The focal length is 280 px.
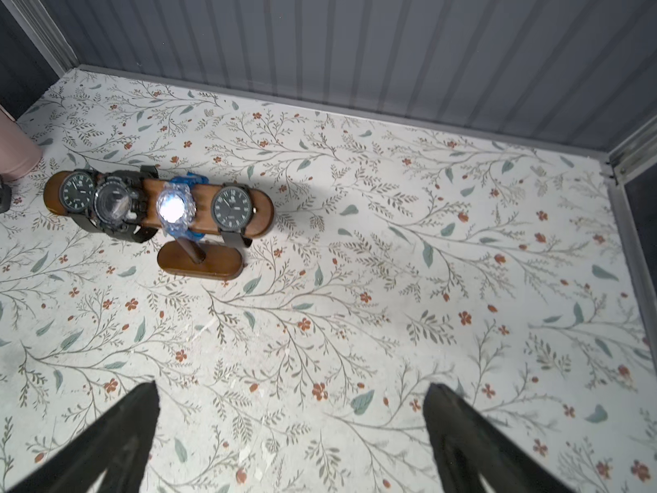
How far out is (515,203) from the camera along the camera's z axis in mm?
491

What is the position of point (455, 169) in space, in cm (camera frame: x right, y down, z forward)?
(21.9, -12.7, 51.5)

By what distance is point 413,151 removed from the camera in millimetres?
529

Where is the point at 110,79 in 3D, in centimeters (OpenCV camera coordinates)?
(-50.2, -35.8, 56.8)

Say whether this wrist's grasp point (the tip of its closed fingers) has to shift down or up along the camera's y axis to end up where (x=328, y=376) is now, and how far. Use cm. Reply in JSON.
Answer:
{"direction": "down", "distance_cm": 10.1}

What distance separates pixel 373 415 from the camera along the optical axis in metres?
0.334

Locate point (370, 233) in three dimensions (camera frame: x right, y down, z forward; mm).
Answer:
(62, -19, 443)

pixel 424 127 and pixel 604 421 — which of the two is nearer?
pixel 604 421

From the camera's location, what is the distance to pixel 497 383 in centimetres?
36.4

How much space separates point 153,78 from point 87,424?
0.632 meters

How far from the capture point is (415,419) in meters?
0.337

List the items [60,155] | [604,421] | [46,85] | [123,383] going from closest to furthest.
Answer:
[123,383], [604,421], [60,155], [46,85]

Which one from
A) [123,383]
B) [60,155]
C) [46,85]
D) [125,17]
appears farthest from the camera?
[46,85]

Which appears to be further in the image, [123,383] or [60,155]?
[60,155]

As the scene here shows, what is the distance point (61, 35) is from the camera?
0.563 m

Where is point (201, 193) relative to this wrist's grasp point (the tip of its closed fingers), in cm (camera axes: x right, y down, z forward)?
(-11.8, -9.9, 16.9)

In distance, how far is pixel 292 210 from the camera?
45.0 centimetres

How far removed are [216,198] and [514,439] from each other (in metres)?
0.406

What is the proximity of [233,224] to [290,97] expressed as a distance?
45.1 cm

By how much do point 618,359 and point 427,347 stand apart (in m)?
0.230

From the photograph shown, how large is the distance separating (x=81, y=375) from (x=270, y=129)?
0.471 metres

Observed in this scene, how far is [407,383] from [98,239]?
493 mm

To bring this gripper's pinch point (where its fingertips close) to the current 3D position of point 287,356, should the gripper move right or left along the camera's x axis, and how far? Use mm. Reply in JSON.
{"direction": "left", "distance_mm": 43}

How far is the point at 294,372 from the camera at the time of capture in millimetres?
345

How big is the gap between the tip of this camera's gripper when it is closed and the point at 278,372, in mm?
272

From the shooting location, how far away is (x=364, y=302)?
15.50 inches

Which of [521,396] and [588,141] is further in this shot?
[588,141]
